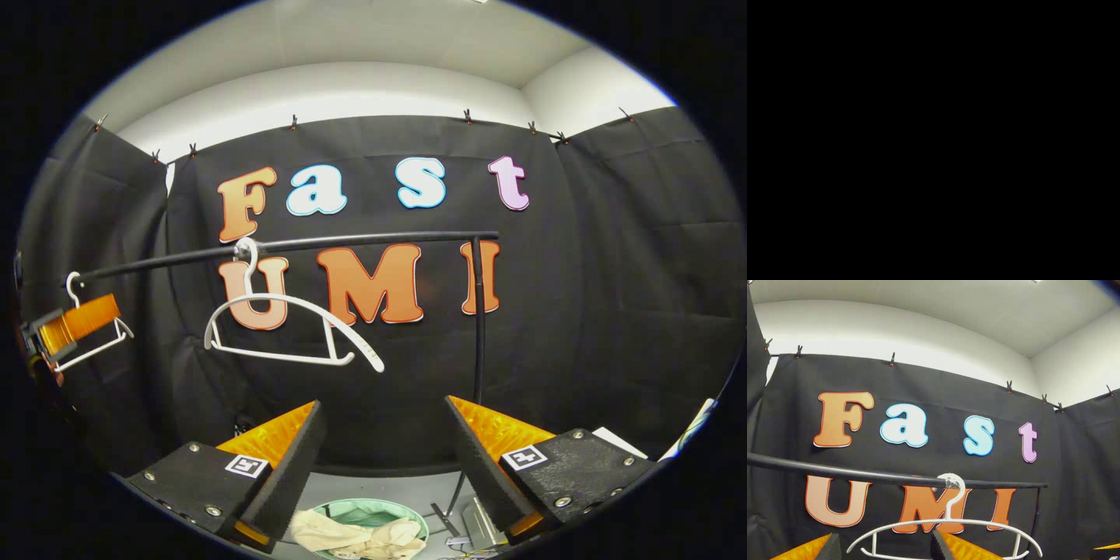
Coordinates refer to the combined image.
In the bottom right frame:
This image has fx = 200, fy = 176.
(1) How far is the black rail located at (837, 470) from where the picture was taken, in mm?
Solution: 230 mm.
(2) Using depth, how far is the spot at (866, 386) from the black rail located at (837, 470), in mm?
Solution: Just about 893 mm.
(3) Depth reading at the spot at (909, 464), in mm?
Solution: The camera is 889 mm from the spot at (909, 464).
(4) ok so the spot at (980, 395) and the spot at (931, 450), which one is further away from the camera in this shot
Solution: The spot at (980, 395) is deeper.
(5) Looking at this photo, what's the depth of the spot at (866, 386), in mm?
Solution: Close to 1036 mm.
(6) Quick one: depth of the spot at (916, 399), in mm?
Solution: Estimated at 1068 mm.
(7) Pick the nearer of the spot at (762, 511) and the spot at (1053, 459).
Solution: The spot at (762, 511), by the look of it.
